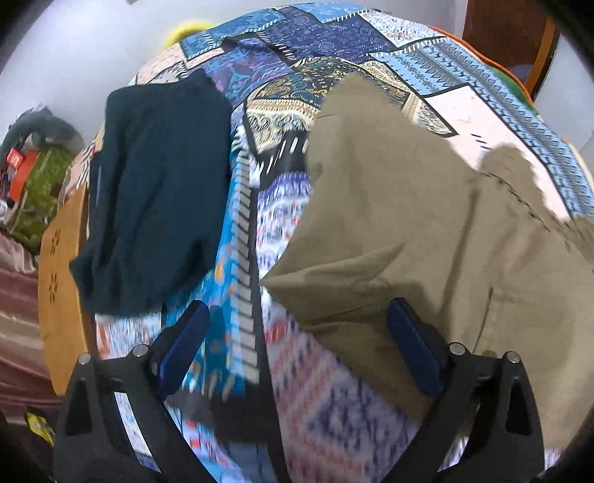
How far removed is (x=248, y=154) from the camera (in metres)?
0.19

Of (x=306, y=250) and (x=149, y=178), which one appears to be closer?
(x=306, y=250)

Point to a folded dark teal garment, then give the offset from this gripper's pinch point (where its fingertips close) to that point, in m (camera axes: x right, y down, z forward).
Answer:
[156,185], offset (-0.166, -0.098, 0.095)

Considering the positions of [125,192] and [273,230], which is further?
[125,192]

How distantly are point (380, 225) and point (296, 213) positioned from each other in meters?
0.06

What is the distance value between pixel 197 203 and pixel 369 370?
18.4 centimetres

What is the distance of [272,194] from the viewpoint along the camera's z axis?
0.17m

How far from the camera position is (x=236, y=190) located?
0.17 meters

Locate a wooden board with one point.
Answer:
[59,267]

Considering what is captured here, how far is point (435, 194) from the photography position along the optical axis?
0.11 metres

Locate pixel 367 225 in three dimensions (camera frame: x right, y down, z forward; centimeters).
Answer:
(3.6, -0.7, 11.5)

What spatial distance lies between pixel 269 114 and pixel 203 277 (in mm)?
171

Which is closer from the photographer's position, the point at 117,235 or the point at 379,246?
the point at 379,246

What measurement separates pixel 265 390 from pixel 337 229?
0.300ft

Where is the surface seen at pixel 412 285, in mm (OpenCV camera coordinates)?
(56, 22, 100)

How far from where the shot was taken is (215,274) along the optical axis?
13.6 centimetres

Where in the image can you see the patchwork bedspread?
[333,49]

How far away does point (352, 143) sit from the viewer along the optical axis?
0.13 metres

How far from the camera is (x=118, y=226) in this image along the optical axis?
0.677 ft

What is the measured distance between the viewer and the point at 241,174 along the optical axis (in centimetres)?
18.5
